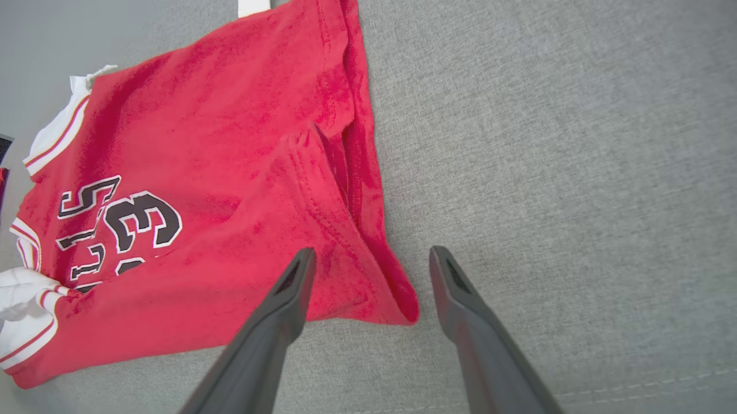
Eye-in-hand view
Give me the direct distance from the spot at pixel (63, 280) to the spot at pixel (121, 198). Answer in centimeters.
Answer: About 10.4cm apart.
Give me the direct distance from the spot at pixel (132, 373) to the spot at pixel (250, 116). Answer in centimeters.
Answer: About 20.6cm apart.
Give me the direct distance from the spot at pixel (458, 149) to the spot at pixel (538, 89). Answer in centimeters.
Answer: About 4.3cm apart.
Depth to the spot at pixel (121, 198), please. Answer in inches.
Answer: That's 8.3in.
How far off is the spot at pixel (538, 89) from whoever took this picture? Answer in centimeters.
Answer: The camera is 12.4cm from the spot at pixel (538, 89).
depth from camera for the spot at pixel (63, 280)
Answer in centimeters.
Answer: It's roughly 23.3cm from the lens.
